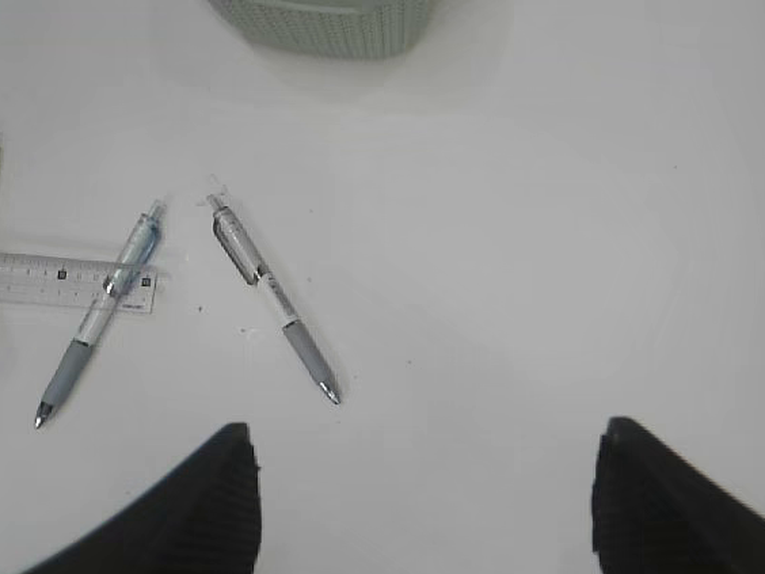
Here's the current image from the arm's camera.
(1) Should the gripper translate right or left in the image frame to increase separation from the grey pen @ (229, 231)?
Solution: Right.
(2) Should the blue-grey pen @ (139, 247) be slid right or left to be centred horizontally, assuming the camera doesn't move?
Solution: Right.
